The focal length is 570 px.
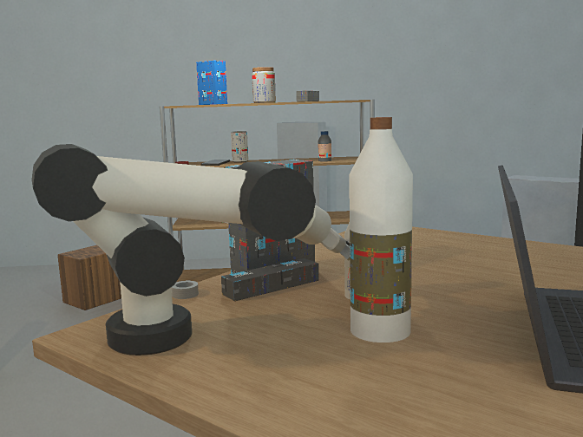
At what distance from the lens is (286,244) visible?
1.114m

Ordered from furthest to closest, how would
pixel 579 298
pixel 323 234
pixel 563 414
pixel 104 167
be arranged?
pixel 579 298 > pixel 323 234 > pixel 104 167 > pixel 563 414

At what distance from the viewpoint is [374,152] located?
775 mm

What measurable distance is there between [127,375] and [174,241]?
184mm

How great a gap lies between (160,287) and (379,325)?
0.308m

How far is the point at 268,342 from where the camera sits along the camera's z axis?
2.687 ft

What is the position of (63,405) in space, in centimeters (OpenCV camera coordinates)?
(-90.5, 74.4, 226.3)

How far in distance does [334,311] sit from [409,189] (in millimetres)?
259

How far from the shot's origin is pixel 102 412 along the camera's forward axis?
2.204 meters

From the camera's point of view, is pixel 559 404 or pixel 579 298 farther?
pixel 579 298

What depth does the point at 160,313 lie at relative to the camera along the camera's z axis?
2.648 ft

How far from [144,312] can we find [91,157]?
22.8 centimetres

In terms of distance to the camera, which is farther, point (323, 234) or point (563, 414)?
point (323, 234)

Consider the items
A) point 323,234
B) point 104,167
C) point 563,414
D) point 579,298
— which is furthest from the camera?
point 579,298

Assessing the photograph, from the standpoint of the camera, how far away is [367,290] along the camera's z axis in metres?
0.799

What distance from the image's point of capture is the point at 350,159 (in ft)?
7.473

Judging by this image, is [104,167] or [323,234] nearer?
[104,167]

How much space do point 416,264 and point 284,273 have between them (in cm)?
30.6

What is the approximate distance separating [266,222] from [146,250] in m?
0.177

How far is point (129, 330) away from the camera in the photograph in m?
0.782

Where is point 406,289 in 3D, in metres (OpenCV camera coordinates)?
(0.161, 0.099, 0.806)

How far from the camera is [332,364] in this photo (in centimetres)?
74.4

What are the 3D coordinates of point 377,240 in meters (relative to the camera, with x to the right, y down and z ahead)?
(0.117, 0.030, 0.779)
